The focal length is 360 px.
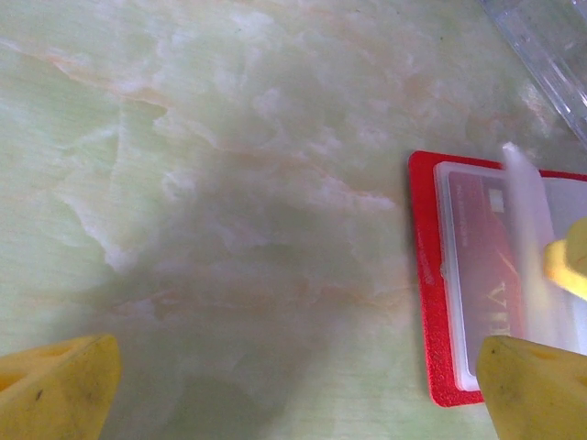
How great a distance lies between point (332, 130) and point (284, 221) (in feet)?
0.158

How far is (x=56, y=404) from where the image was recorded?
0.072m

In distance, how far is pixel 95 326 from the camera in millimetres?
115

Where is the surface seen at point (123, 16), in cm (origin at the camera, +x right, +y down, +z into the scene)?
(-6.8, -8.1, 14.2)

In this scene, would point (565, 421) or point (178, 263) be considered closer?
point (565, 421)

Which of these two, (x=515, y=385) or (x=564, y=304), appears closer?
(x=515, y=385)

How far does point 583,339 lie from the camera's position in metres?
0.165

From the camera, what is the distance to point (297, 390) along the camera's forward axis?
5.11 inches

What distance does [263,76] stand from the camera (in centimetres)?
15.5

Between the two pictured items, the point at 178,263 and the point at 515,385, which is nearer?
the point at 515,385

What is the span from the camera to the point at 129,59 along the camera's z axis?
0.455 feet

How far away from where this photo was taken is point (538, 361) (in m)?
0.074

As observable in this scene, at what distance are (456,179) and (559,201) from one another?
65mm

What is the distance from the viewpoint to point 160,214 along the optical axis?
0.424 ft

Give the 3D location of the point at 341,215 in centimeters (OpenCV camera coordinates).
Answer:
(2.0, -0.2, 15.2)

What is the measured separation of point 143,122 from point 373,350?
0.411 ft

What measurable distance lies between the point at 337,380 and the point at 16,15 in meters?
0.178

